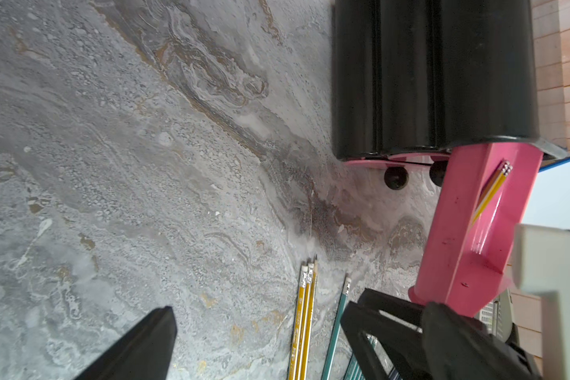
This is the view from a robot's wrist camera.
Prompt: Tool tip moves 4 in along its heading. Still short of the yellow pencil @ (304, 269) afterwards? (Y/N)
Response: Y

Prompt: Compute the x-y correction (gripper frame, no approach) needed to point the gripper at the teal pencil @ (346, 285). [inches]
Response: The sideways and vertical offset from the gripper's axis to the teal pencil @ (346, 285) is 2.3 in right and 6.9 in down.

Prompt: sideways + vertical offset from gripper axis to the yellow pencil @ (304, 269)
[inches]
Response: The gripper should go 0.2 in right and 5.0 in down.

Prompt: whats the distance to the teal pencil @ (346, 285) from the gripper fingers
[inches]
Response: It measures 9.6 in.

